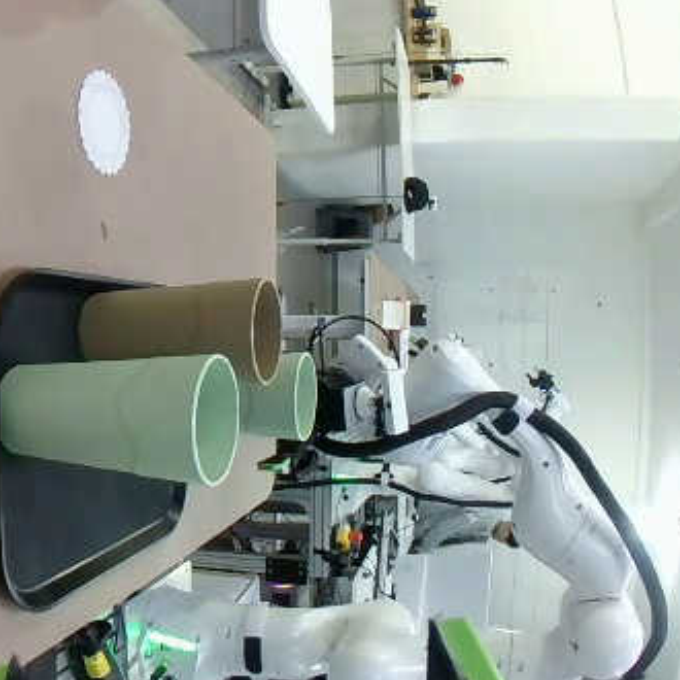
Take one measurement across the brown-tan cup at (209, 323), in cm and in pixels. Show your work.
Physical size ≈ 16.2 cm
Endpoints: (86, 306), (281, 334)
Apparent size = √((281 - 86)² + (334 - 306)²) = 197 px
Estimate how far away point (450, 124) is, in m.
3.925
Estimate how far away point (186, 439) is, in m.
0.431
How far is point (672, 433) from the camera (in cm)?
412.9
